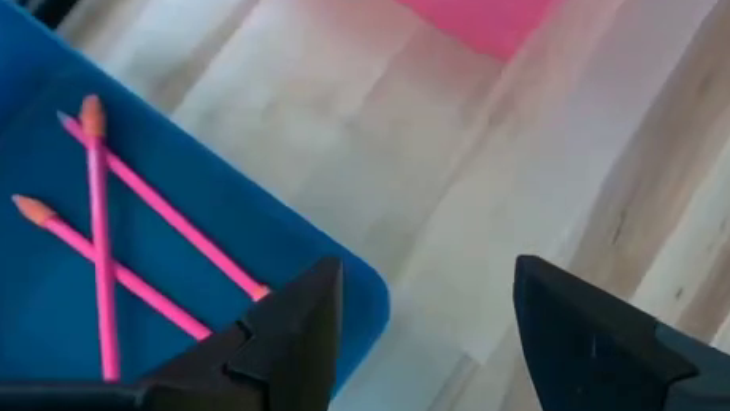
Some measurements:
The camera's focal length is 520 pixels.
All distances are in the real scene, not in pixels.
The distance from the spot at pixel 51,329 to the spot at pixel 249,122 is 0.155 m.
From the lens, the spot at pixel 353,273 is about 0.268 m away.
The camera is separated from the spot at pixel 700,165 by 0.269 m.
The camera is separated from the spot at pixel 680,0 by 0.284 m.
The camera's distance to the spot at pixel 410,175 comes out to 0.285 m.
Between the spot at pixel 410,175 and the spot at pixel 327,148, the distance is 0.049 m.
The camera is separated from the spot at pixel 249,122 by 0.300 m.
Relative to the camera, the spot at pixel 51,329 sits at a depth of 0.288 m.
